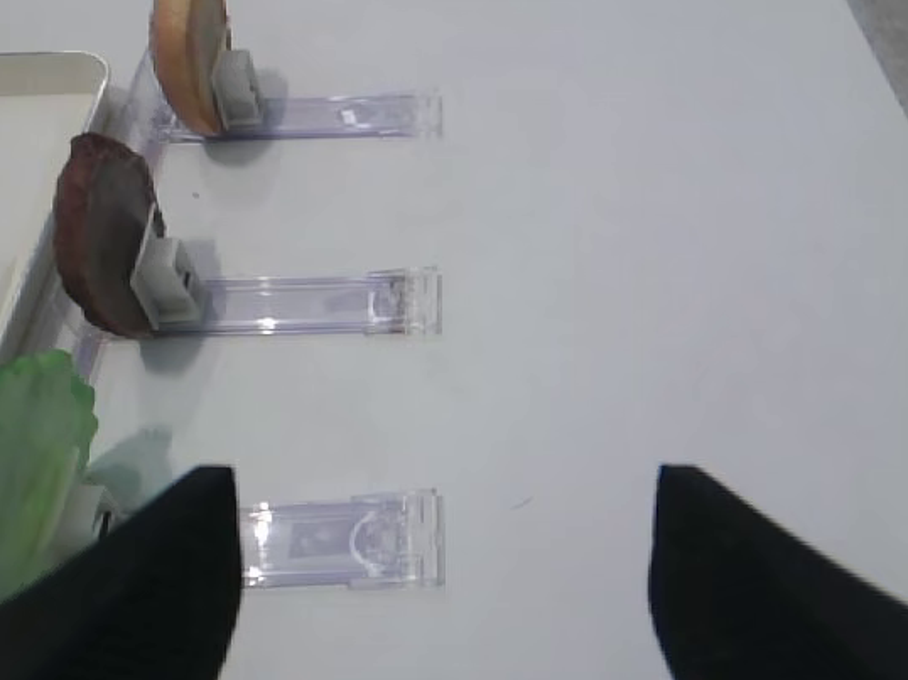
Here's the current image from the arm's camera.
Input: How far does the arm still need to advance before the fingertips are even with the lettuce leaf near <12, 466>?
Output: 0.141 m
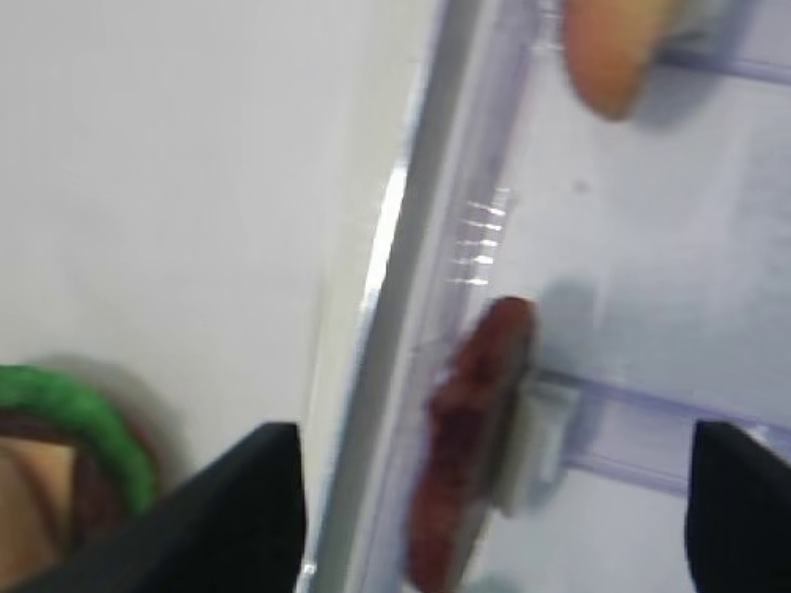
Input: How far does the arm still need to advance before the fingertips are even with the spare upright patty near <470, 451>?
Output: 0.066 m
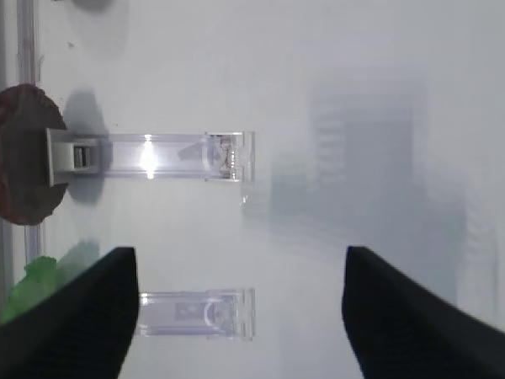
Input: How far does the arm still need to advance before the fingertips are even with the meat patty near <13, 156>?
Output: 0.125 m
